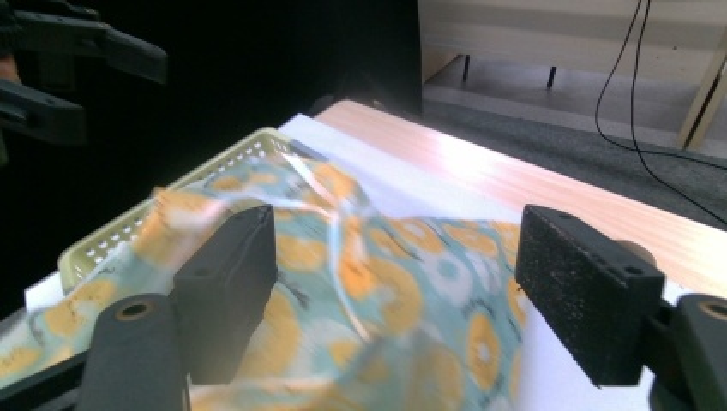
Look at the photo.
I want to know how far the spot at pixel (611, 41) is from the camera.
around 1.22 metres
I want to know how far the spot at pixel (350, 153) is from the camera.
around 0.57 metres
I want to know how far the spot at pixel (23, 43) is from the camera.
around 0.22 metres
